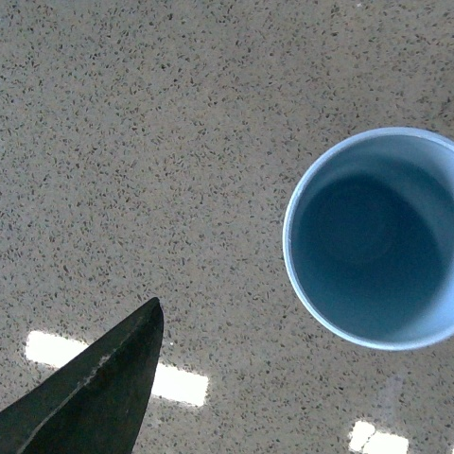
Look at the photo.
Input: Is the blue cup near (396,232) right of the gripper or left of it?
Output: right
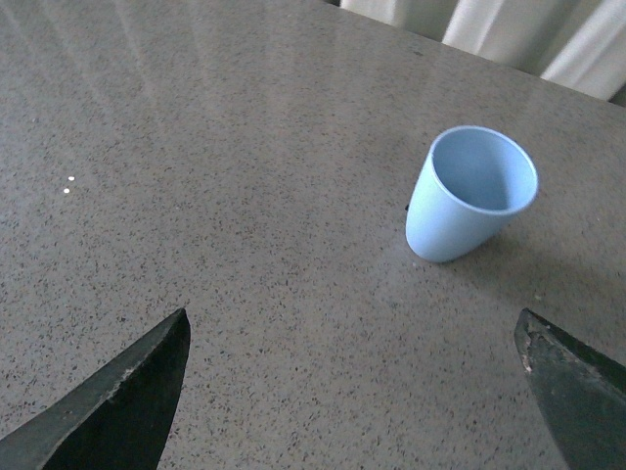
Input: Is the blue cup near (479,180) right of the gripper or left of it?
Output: right
